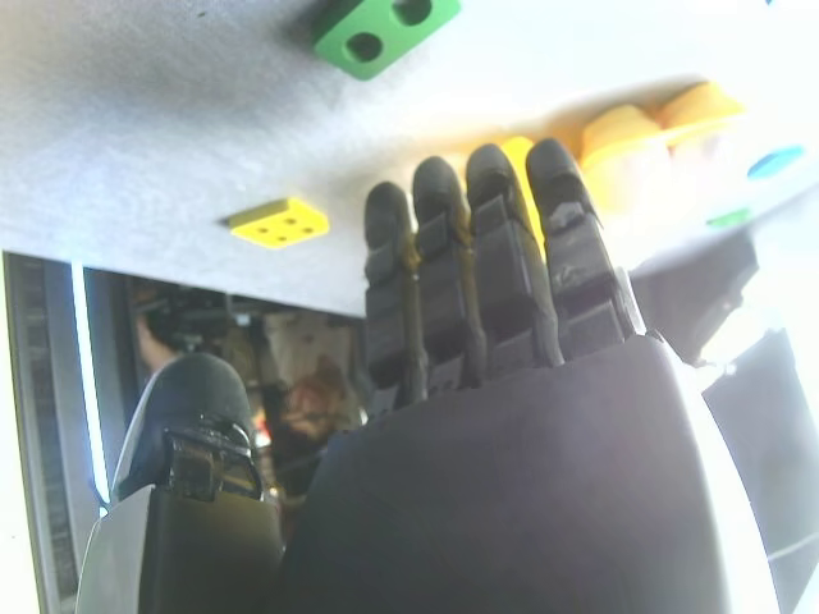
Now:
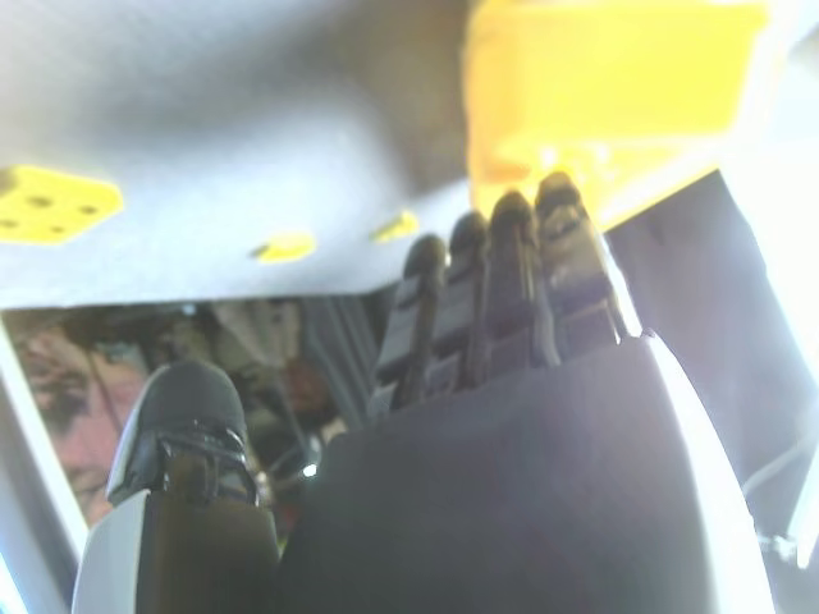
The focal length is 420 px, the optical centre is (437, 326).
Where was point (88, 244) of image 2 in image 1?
[282, 252]
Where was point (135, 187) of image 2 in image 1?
[336, 221]
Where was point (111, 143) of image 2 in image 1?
[344, 194]
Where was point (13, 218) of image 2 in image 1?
[266, 228]
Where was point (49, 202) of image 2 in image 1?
[291, 223]
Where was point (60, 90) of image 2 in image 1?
[343, 163]
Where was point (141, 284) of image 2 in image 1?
[288, 285]
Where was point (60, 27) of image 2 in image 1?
[367, 134]
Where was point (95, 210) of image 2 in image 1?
[310, 232]
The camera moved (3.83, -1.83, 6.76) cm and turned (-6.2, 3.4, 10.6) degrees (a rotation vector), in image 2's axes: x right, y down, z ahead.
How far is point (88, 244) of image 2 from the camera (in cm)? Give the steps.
Match in image 1: (282, 252)
Lens distortion: small
Without the rotation = (282, 252) rotated by (6.2, -3.4, -10.6) degrees = (233, 236)
Parallax in x = 233 − 88 = 145 px
Pixels from centre = 233 − 437 = -204 px
Depth = (focal length × move right − pixels from centre × move ahead) ÷ parallax = (420 × 3.83 − (-204) × 6.76) ÷ 145 = (1608.6 − (-1379.04)) ÷ 145 = 2987.64 ÷ 145 = 20.6 cm
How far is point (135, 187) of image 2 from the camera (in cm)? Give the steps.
Match in image 1: (336, 221)
Lens distortion: small
Without the rotation = (336, 221) rotated by (6.2, -3.4, -10.6) degrees = (283, 193)
Parallax in x = 283 − 135 = 148 px
Pixels from centre = 283 − 437 = -154 px
Depth = (focal length × move right − pixels from centre × move ahead) ÷ parallax = (420 × 3.83 − (-154) × 6.76) ÷ 148 = (1608.6 − (-1041.04)) ÷ 148 = 2649.64 ÷ 148 = 17.9 cm
